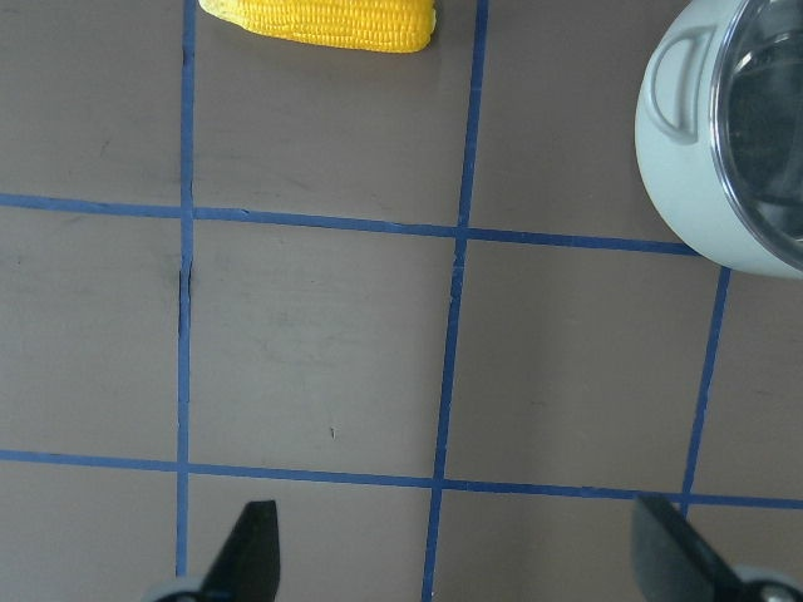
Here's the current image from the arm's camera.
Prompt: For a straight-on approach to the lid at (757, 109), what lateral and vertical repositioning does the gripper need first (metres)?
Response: 0.260 to the right, 0.176 up

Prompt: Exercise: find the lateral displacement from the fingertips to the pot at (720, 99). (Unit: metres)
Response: 0.184 to the right

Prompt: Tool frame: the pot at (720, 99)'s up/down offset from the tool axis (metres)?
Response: 0.162 up

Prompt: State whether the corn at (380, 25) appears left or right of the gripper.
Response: left

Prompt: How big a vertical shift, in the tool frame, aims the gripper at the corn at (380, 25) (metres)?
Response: 0.237 up

